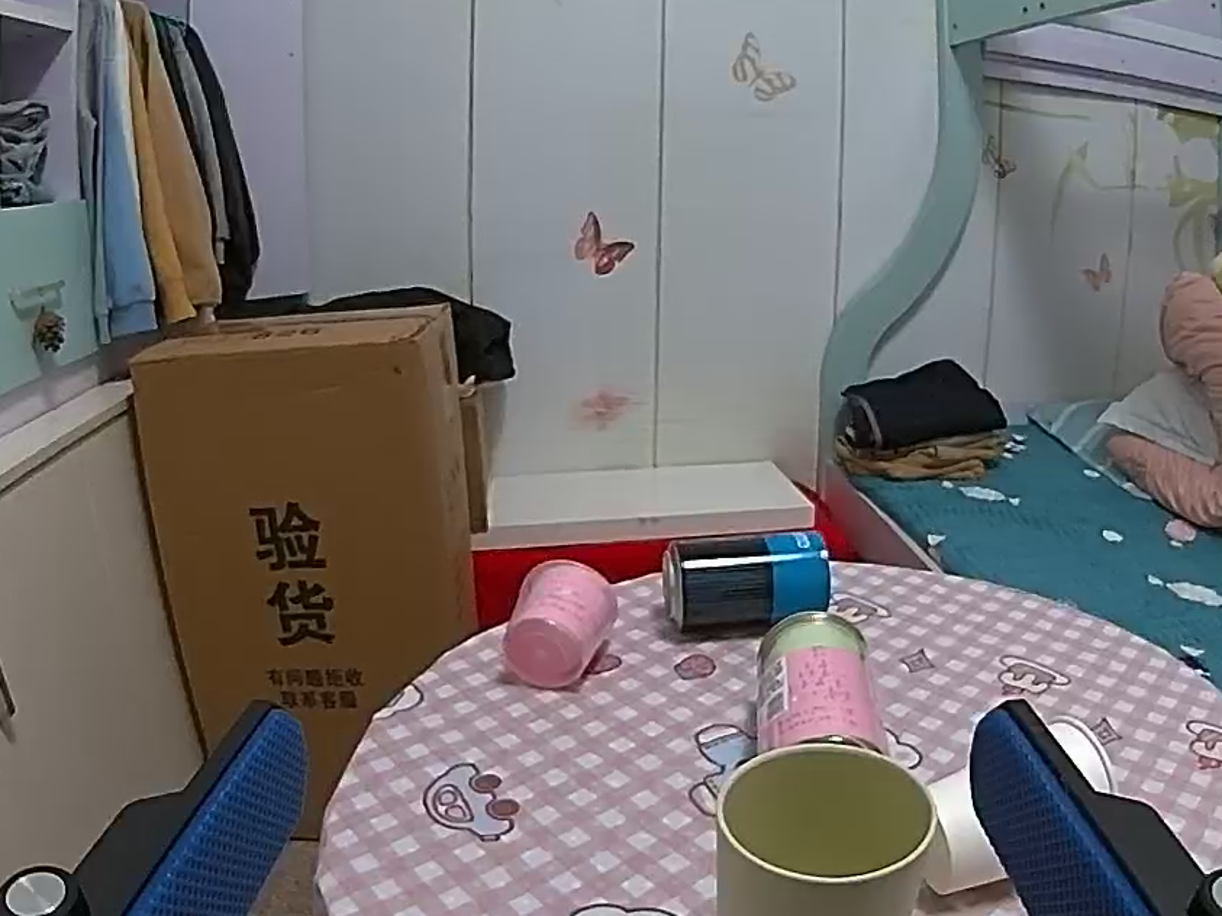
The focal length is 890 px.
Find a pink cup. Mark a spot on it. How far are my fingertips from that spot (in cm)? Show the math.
Where the fingertips would meet: at (638, 695), depth ≈ 13.1 cm
Pink cup: at (567, 605), depth ≈ 56.7 cm
Ahead = object depth − fingertip depth = 56.7 − 13.1 = 43.6 cm
Right of the fingertips ≈ -4.6 cm
Down from the fingertips ≈ 5.6 cm
Distance = √(ahead² + right² + down²) = √(43.6² + (-4.6)² + 5.6²) = 44.2 cm
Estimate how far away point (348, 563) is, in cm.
121.0
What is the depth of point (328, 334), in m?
1.171
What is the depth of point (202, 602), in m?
1.204
